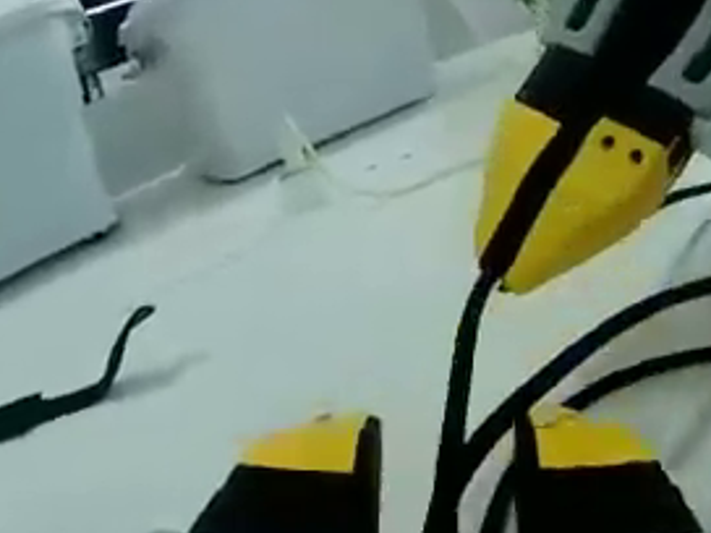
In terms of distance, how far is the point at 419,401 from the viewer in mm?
187

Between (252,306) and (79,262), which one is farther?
(79,262)

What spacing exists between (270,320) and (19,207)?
0.431 meters

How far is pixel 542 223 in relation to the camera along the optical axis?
142mm

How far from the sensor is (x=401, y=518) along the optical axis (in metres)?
0.144

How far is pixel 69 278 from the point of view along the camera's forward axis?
49.7 cm

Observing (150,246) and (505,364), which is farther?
(150,246)

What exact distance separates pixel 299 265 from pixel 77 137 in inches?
15.09

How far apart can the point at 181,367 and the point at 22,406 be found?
11.0 cm

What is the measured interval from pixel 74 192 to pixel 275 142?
0.823 ft

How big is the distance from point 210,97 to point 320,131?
0.148 meters

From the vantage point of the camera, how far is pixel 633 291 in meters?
0.191

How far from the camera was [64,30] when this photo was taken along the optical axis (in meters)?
0.525

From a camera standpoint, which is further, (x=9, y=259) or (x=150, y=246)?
(x=9, y=259)

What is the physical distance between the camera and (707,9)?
0.121m

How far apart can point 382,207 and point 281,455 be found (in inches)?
11.73

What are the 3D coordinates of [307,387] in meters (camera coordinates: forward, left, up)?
(0.218, 0.020, -0.049)

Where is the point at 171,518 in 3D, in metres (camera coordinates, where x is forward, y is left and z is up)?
(0.169, 0.065, -0.089)

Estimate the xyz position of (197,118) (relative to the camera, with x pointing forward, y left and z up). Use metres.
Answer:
(0.617, 0.190, 0.165)

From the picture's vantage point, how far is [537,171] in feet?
0.487

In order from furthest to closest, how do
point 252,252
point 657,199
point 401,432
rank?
point 252,252
point 401,432
point 657,199

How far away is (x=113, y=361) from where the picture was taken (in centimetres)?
25.9

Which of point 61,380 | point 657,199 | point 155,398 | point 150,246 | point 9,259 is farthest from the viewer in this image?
point 9,259
